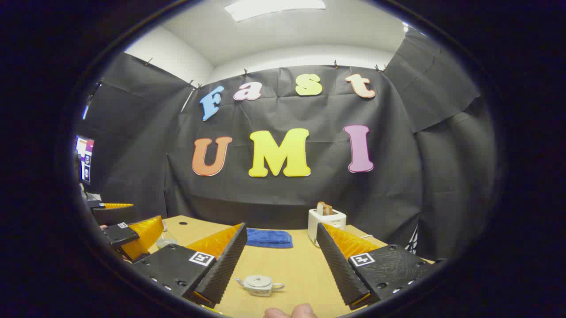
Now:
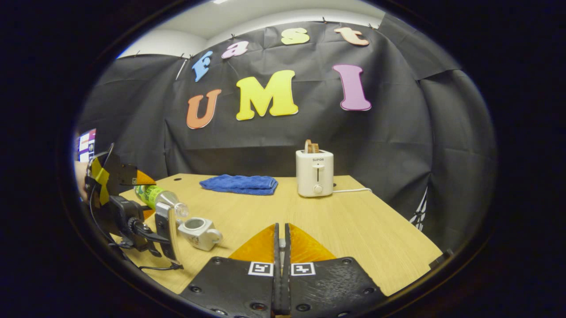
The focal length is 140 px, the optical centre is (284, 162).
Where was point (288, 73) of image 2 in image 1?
[302, 132]
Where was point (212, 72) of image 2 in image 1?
[222, 114]
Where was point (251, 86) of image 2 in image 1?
[266, 142]
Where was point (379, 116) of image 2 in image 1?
[379, 172]
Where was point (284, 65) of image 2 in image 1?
[298, 121]
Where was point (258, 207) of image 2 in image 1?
[287, 262]
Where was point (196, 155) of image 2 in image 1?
[202, 202]
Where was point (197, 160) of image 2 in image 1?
[203, 206]
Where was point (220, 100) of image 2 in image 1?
[231, 151]
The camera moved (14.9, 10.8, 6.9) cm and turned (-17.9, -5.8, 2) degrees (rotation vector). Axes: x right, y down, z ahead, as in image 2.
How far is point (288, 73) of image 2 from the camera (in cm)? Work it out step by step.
In image 1: (302, 132)
Lens distortion: too large to triangulate
Depth by eye ≈ 64.2 cm
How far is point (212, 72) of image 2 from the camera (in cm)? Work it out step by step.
In image 1: (222, 114)
Lens distortion: too large to triangulate
Depth by eye ≈ 76.5 cm
